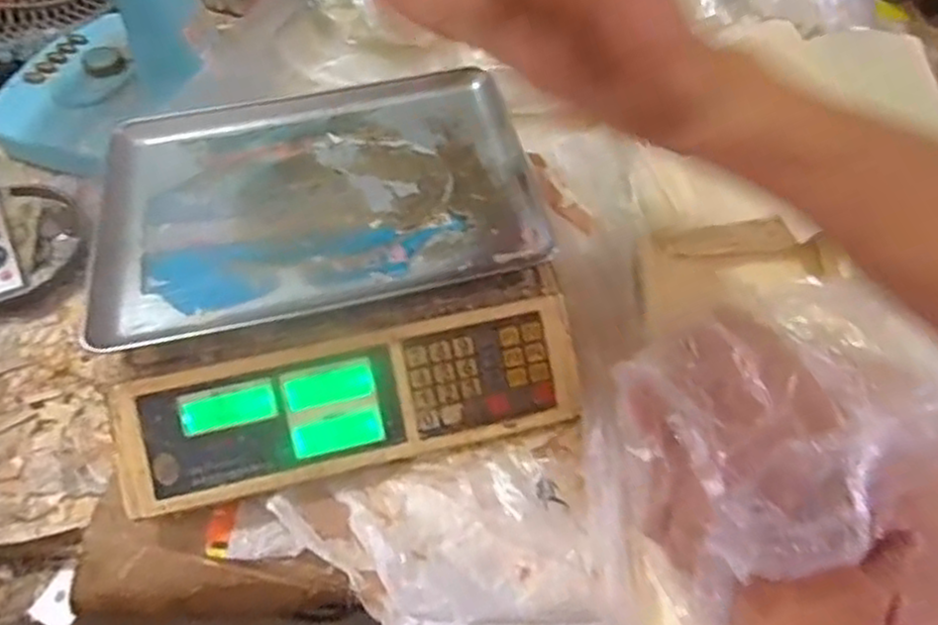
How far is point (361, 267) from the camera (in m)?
0.525
